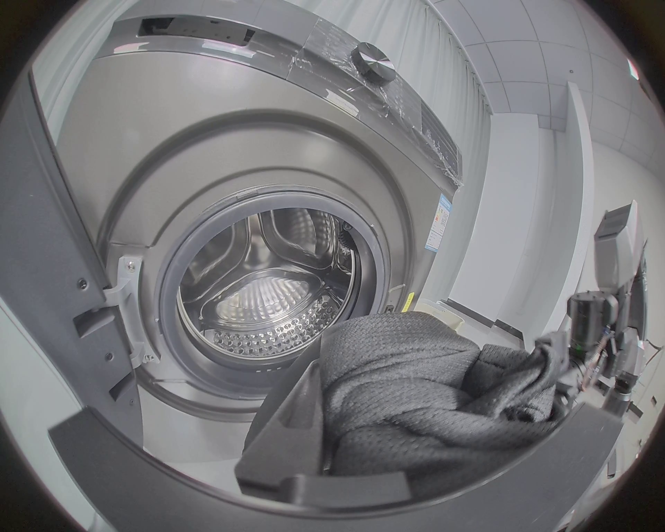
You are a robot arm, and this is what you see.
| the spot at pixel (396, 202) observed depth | 25.3 cm. |
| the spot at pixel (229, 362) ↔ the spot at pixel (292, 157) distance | 32.1 cm. |
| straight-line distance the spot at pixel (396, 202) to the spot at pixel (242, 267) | 40.3 cm. |
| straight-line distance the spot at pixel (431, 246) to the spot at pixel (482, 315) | 224.6 cm. |
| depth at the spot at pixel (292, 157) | 16.4 cm. |
